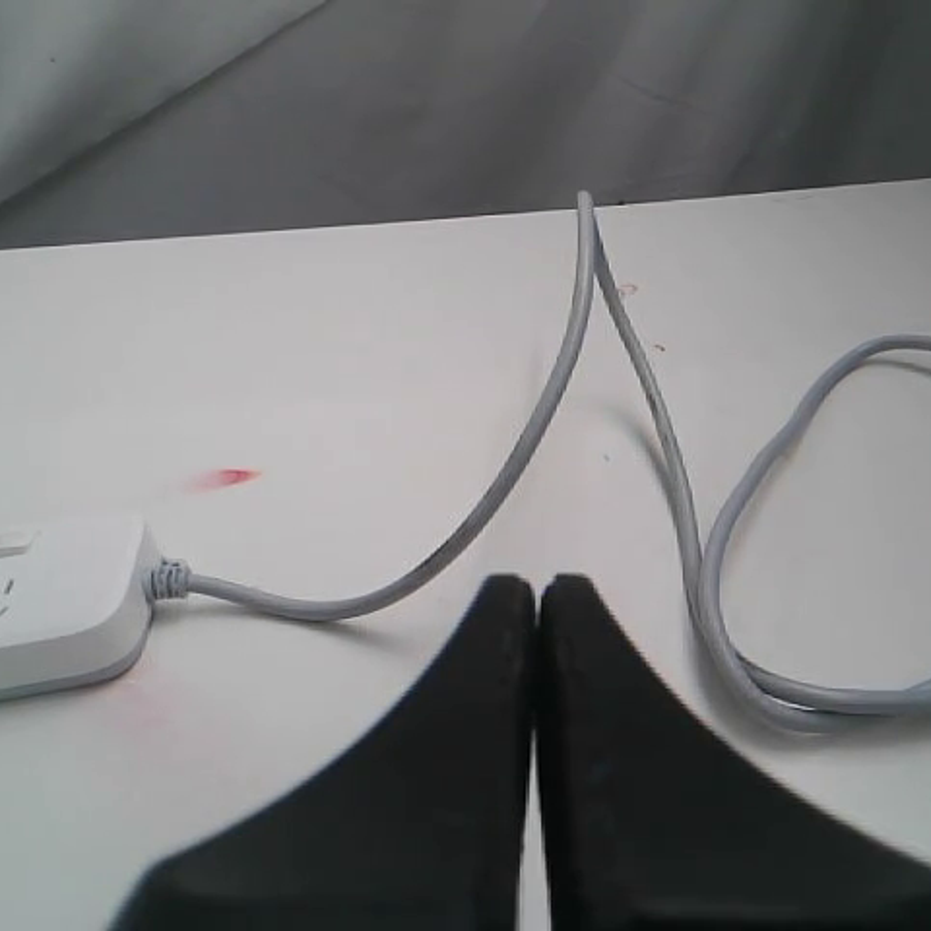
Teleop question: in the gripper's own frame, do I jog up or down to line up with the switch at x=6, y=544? Shift down.
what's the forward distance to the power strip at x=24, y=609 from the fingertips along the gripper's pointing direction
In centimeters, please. Roughly 20 centimetres.
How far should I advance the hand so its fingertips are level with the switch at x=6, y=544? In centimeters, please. Something like 23 centimetres.
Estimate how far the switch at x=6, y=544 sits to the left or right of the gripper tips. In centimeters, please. Close to 20 centimetres to the left.
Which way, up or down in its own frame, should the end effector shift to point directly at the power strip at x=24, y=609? The gripper should go down.
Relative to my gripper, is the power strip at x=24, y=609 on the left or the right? That's left.
